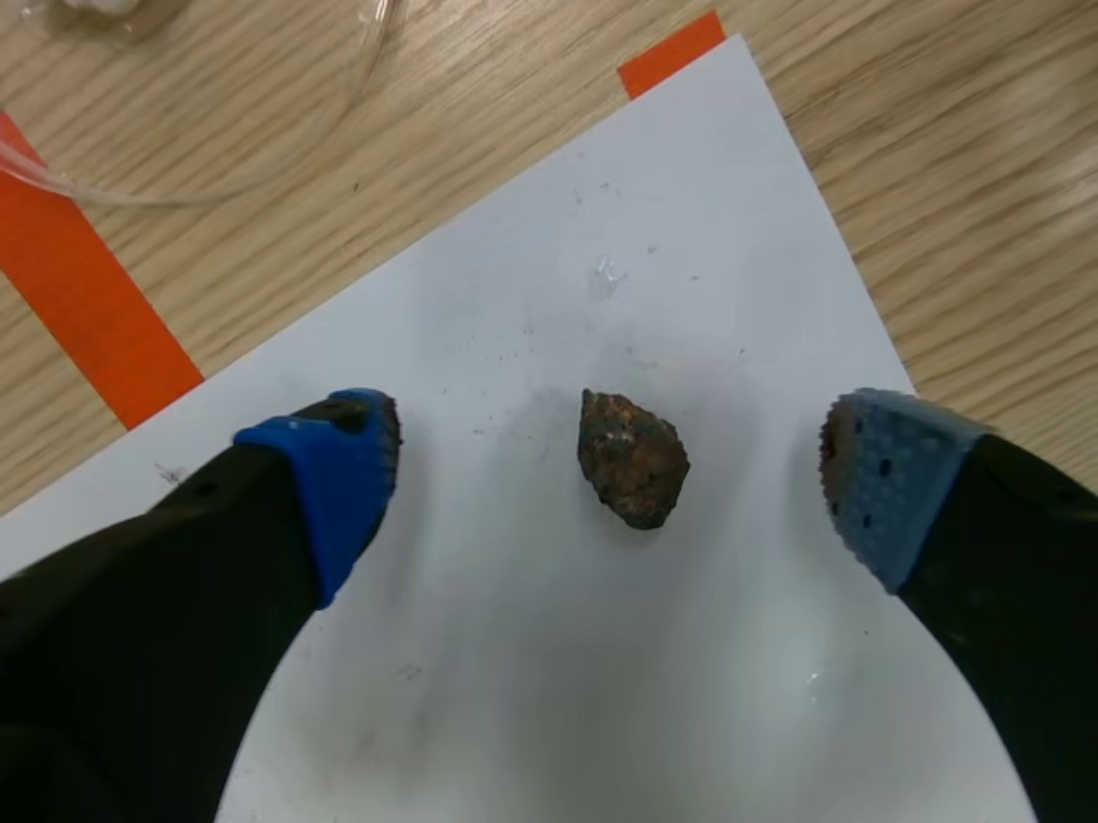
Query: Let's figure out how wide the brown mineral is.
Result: 2.1 cm
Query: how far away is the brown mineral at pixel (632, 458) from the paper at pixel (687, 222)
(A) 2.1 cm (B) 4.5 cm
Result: B
